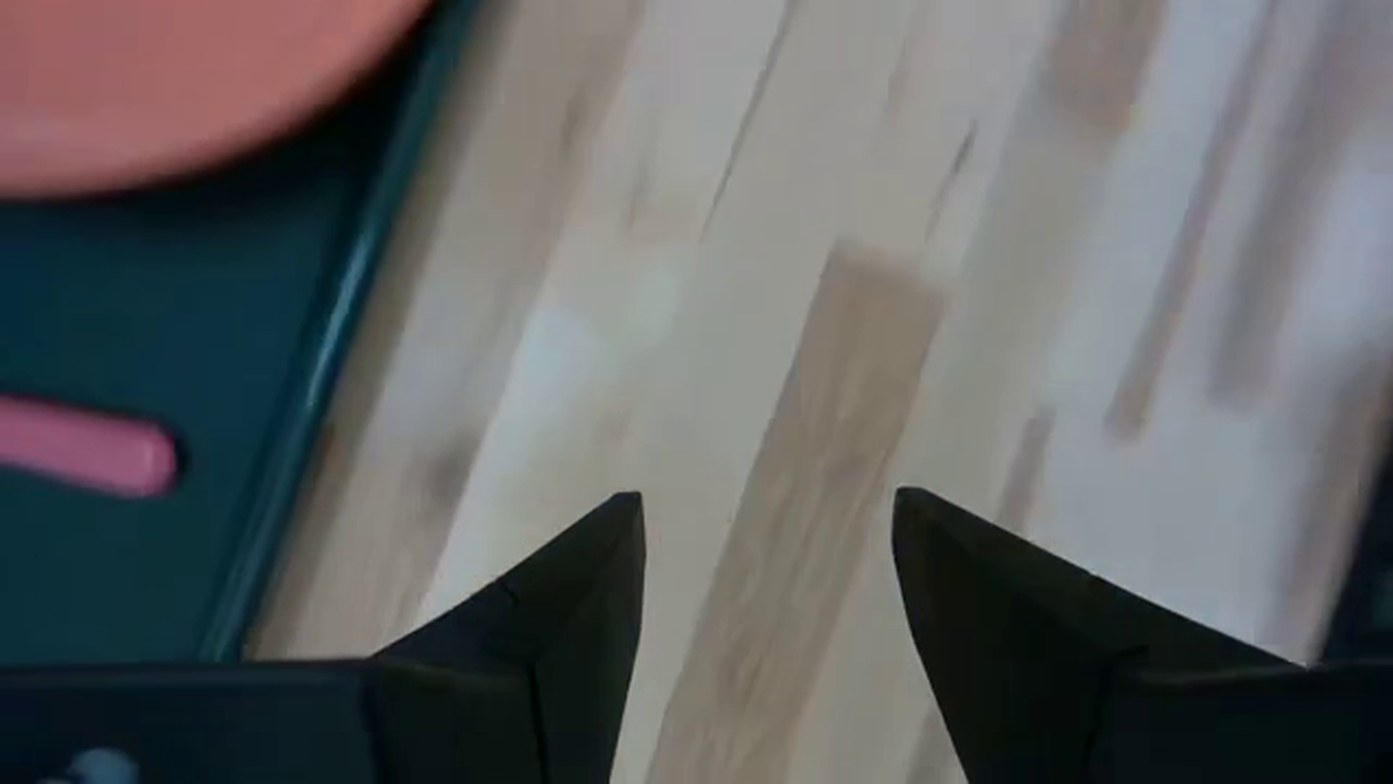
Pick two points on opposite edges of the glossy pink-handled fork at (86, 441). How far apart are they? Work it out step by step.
Actual size ≈ 2.2 cm
Opposite edges: (78, 484), (92, 412)
Size in pixels = √((92 − 78)² + (484 − 412)²) = 73 px
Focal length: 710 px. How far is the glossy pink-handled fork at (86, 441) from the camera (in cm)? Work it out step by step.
Depth = focal length × actual size / size in pixels = 710 × 2.2 / 73 = 21.4 cm
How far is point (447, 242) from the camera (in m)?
0.228
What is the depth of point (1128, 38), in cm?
26.1
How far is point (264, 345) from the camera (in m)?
0.219
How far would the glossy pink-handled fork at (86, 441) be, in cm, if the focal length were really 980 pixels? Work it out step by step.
Depth = focal length × actual size / size in pixels = 980 × 2.2 / 73 = 29.5 cm
